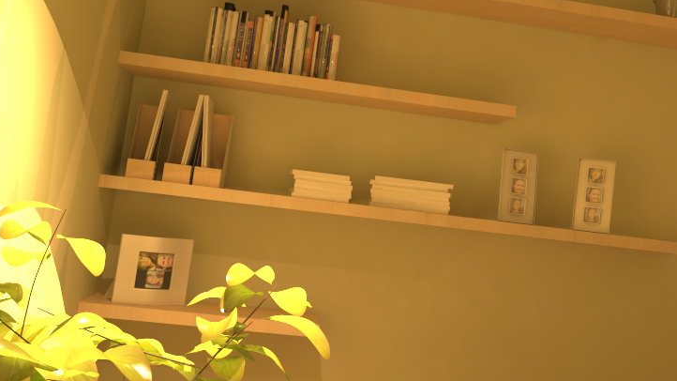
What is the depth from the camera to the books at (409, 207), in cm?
293.4
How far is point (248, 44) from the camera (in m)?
2.884
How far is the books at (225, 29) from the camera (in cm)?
289.4
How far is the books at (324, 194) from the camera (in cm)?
289.1
